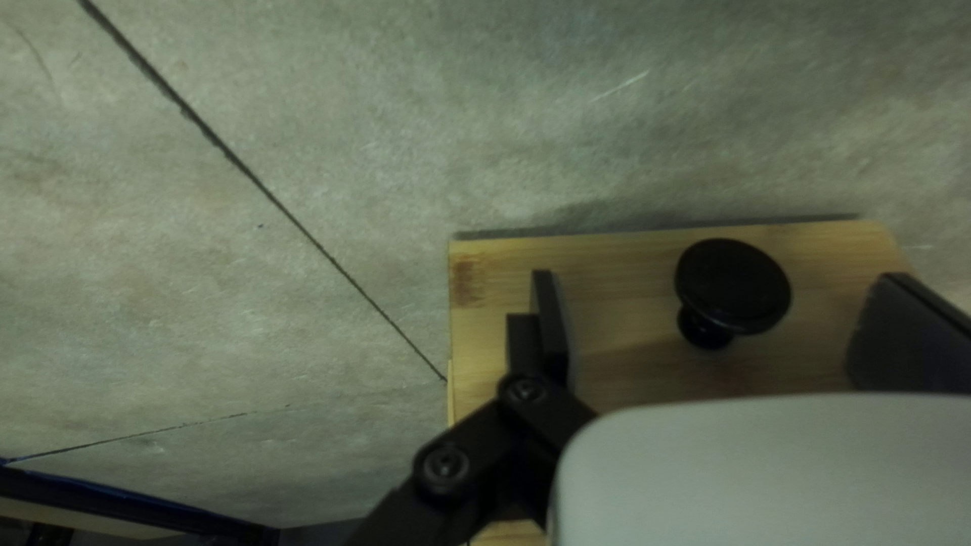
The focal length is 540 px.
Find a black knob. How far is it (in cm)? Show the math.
Location: (730, 288)
Opposite edges: (678, 297), (790, 287)
Size in the image = √((790 - 678)² + (297 - 287)²) = 112 px
Actual size ≈ 3.1 cm
Depth = focal length × actual size / size in the image = 540 × 3.1 / 112 = 14.9 cm
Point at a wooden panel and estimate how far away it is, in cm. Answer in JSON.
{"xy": [617, 268], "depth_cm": 18.2}
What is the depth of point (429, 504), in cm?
9.2
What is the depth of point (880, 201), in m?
0.196
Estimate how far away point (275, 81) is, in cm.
13.8
